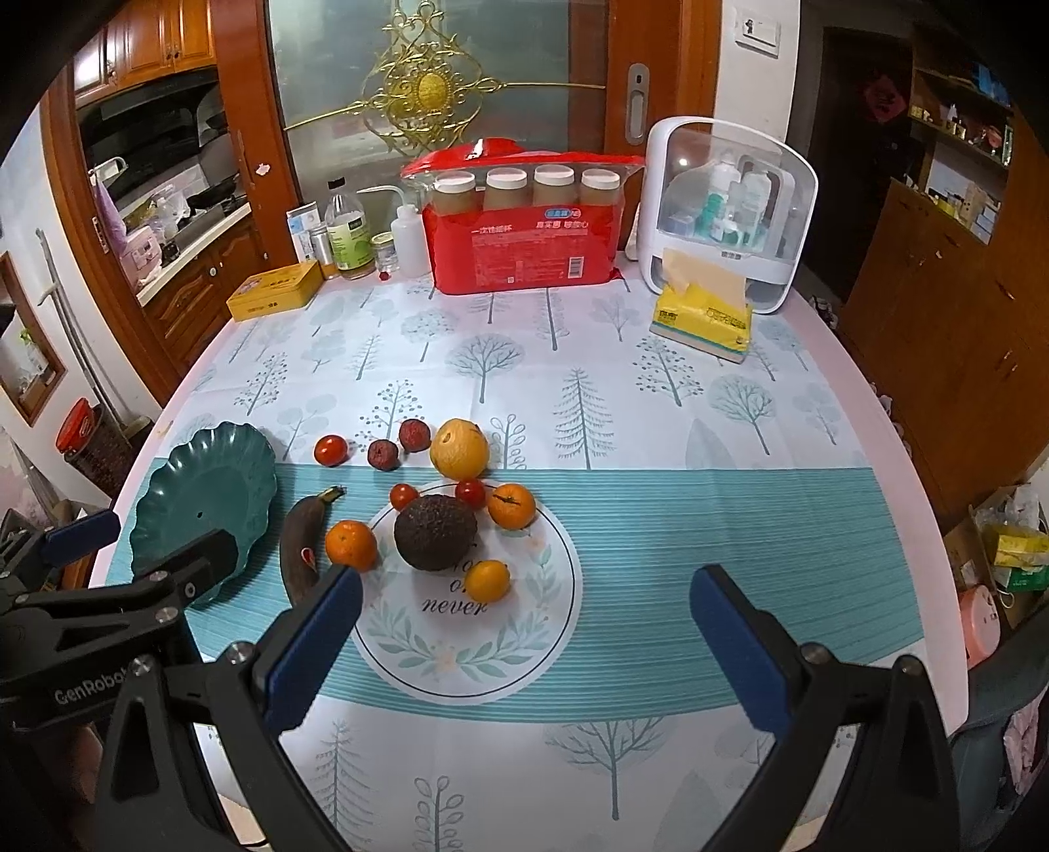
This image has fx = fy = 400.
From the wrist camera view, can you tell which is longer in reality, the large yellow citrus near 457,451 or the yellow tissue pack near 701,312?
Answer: yellow tissue pack
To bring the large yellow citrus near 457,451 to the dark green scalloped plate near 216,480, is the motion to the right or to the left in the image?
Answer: left
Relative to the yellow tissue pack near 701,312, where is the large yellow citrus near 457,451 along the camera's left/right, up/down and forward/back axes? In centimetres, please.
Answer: 28.4 left / 17.9 down / 11.7 back
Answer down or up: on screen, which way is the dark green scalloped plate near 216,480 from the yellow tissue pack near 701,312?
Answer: down
